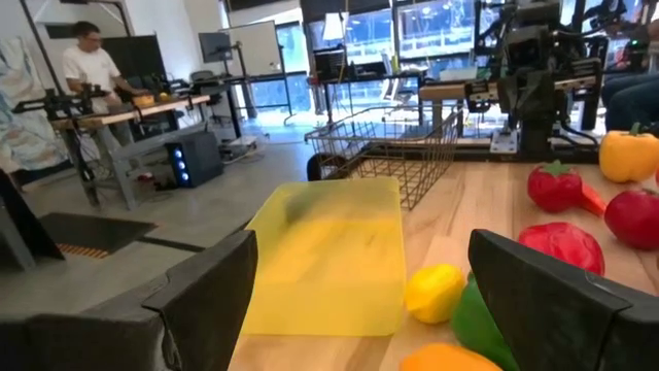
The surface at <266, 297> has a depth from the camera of 12 in.
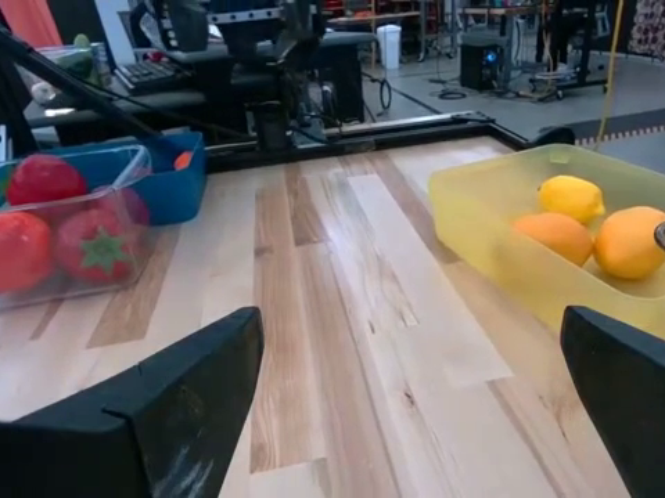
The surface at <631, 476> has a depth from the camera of 3 in.
